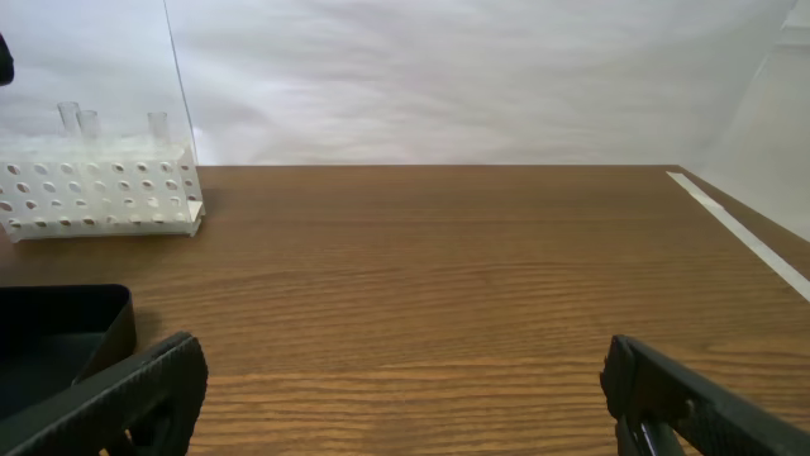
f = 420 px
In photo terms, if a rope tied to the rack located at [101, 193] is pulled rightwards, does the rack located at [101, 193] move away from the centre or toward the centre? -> toward the centre
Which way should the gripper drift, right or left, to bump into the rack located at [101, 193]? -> left
